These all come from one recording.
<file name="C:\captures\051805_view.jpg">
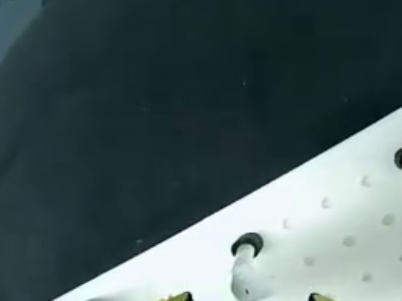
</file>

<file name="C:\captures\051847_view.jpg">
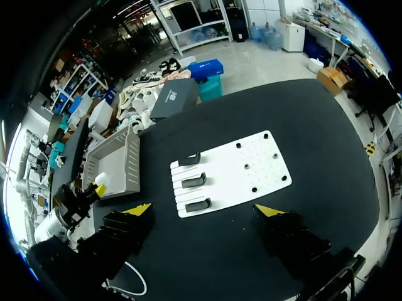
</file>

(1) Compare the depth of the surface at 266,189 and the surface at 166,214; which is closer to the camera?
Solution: The surface at 266,189 is closer.
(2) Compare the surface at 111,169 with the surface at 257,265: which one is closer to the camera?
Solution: It's the surface at 257,265.
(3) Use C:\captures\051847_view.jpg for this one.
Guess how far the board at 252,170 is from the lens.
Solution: The camera is 0.308 m from the board at 252,170.
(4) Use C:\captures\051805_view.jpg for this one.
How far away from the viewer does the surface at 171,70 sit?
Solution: Estimated at 0.165 m.
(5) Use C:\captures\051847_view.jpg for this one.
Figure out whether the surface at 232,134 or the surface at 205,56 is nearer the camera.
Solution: The closer one is the surface at 232,134.
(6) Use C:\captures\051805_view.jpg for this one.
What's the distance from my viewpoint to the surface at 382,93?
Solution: Roughly 0.126 m.
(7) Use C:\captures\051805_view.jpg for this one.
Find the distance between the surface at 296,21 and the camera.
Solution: Somewhere near 0.141 m.
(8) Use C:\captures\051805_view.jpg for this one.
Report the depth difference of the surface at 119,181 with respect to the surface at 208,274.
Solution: The surface at 119,181 sits 0.028 m further back.
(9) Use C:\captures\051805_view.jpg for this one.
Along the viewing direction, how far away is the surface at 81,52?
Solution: Estimated at 0.191 m.
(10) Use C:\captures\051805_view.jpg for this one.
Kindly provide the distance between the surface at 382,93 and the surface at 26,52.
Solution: About 0.240 m.
